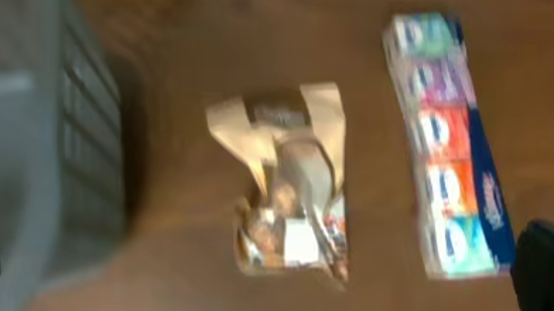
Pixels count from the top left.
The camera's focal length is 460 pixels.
Query: How far does the camera sit from the beige snack pack seen at (289, 181) (centimetres)? Number only.
Result: 45
Query: Jaw opening for the tissue pack seen at (451, 160) (centimetres)? Number only.
Result: 7
Query: How long is the tissue pack seen at (451, 160), as best you can tell (centimetres)? Number only.
Result: 27
